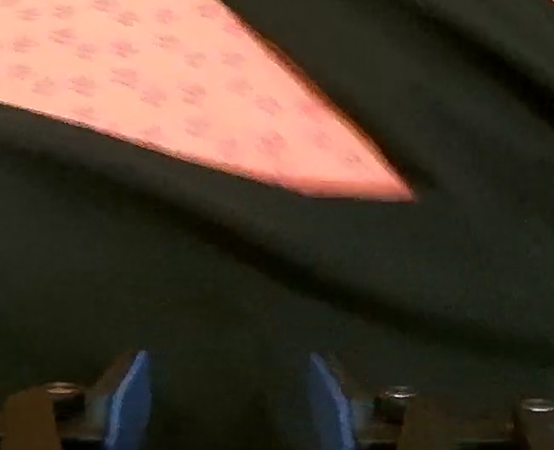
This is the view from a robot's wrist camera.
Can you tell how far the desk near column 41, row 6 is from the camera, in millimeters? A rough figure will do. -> approx. 305 millimetres
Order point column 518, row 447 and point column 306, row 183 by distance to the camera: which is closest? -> point column 518, row 447
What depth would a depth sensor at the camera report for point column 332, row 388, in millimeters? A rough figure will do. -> approx. 110 millimetres
